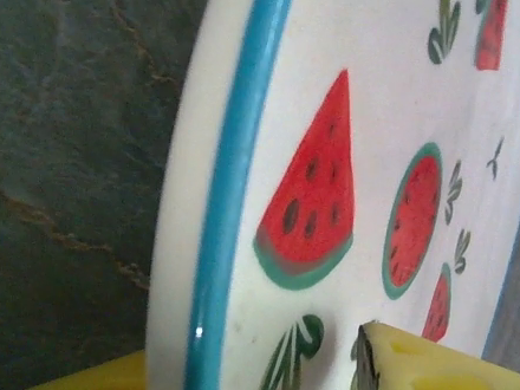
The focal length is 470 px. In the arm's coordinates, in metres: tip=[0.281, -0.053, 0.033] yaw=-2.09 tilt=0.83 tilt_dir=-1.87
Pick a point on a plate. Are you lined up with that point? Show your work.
Plate: pixel (356, 135)
Where the gripper would land, going straight down: (285, 346)
Offset right in the image ≈ 0.026 m
Offset up in the image ≈ 0.039 m
Image right, in the arm's axes = (cos(yaw), sin(yaw)) = (cos(-2.09), sin(-2.09)) = (-0.496, -0.868)
Image up, in the arm's axes = (-sin(yaw), cos(yaw)) = (0.868, -0.496)
Move = offset right × image right + offset up × image up = 0.026 × (-0.496, -0.868) + 0.039 × (0.868, -0.496) = (0.021, -0.042) m
Goal = tip + move = (0.281, -0.053) + (0.021, -0.042) = (0.302, -0.095) m
Length of the move = √(0.021² + (-0.042)²) = 0.047 m
Lined up (within 0.02 m)? 0.047 ≥ 0.02, so no
